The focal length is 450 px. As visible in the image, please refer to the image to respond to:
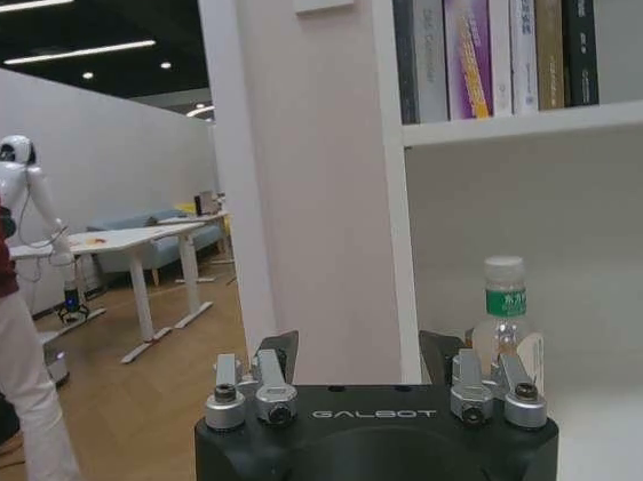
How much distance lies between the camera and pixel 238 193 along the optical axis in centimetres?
68.2

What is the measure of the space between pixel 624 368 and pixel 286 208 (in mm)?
514

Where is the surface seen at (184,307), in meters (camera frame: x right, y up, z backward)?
(-1.152, -0.570, -3.835)

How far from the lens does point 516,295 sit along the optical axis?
44.6 centimetres

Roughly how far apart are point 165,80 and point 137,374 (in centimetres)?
428.0

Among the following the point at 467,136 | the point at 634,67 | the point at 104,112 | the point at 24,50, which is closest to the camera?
the point at 467,136

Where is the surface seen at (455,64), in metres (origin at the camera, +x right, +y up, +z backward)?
(0.137, 0.179, -0.452)

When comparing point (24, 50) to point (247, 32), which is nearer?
point (247, 32)

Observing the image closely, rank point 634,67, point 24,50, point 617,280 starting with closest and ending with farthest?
point 634,67
point 617,280
point 24,50

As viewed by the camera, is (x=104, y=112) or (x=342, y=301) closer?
(x=342, y=301)

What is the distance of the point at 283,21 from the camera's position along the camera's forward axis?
0.637 m

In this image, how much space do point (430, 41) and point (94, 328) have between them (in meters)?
3.745

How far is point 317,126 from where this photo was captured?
2.156ft

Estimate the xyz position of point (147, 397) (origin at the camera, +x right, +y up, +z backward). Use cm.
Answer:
(-90.9, -81.8, -236.3)

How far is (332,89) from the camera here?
64.4 cm

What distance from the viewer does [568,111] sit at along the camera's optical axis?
0.384 meters

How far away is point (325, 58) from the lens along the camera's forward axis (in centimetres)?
63.8

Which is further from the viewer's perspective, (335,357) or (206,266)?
(206,266)

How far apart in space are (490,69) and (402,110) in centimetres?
9.7

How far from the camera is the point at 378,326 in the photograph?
2.305ft

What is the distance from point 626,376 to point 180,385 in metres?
2.285

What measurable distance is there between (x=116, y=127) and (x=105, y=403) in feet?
10.085

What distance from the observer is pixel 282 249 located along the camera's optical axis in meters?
0.700
